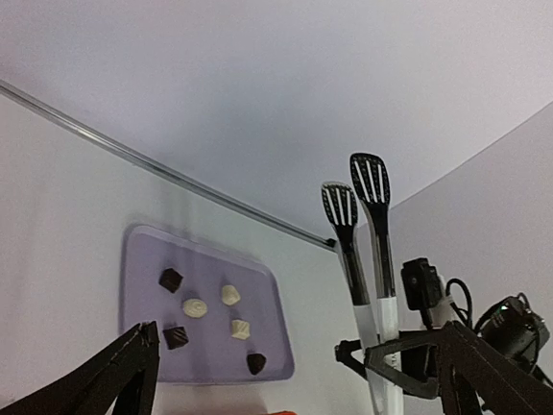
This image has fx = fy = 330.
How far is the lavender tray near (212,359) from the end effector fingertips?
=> ~383 mm.
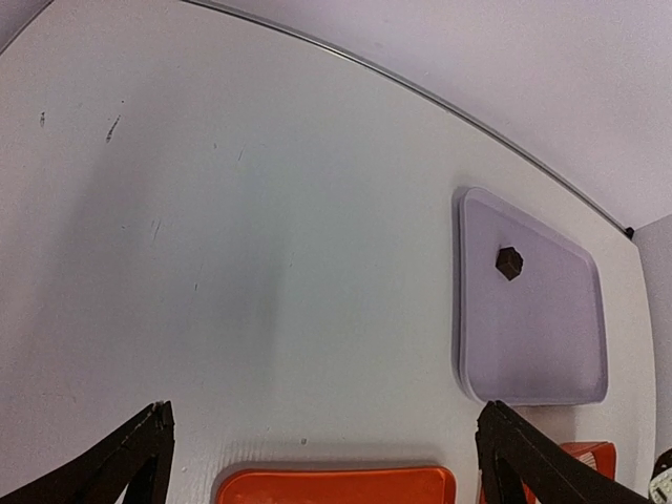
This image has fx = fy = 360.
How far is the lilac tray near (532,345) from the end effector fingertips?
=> ~328 mm.
